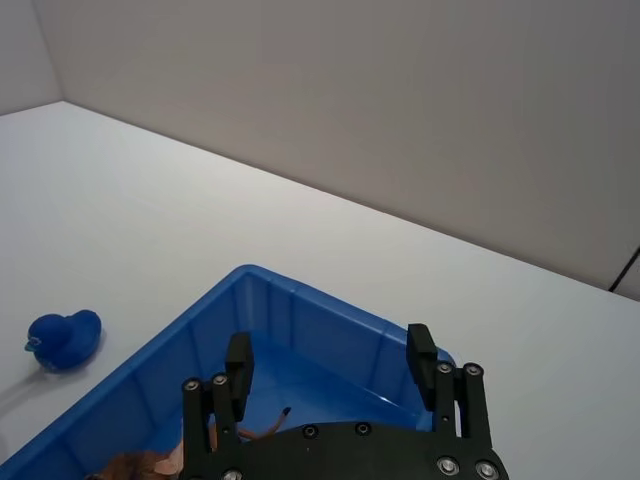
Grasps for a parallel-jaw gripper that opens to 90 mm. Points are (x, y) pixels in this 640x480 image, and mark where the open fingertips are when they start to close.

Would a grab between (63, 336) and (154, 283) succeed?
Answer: No

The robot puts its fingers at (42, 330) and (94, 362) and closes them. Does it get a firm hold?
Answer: Yes

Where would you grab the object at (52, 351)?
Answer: [[13, 379], [118, 311]]

